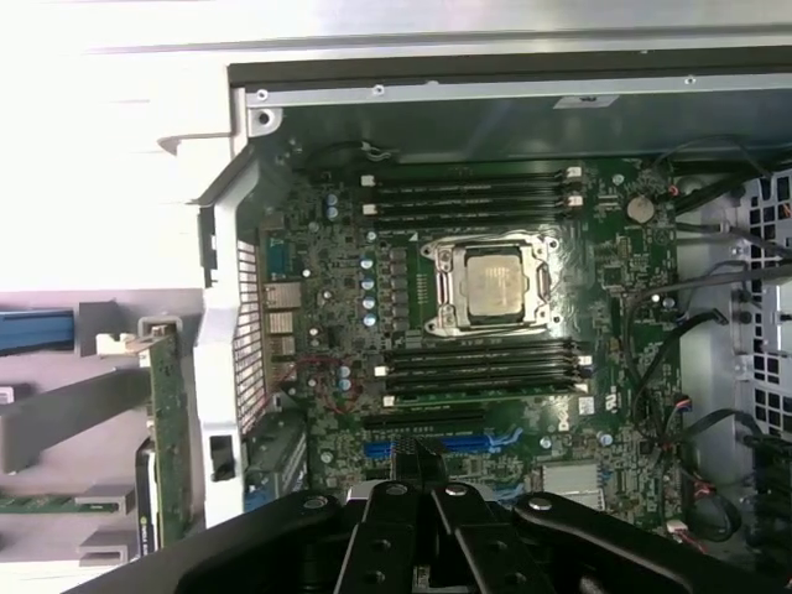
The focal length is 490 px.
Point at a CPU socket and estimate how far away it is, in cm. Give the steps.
Pixel: (493, 277)
Opposite edges: (437, 285), (549, 281)
Apparent size = √((549 - 437)² + (285 - 281)²) = 112 px
Actual size ≈ 8.3 cm
Distance = focal length · actual size / apparent size = 490 · 8.3 / 112 = 36.3 cm
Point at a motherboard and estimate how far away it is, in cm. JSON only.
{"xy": [443, 302], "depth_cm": 35.6}
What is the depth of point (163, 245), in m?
0.373
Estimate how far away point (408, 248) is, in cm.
35.7
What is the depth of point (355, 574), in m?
0.074
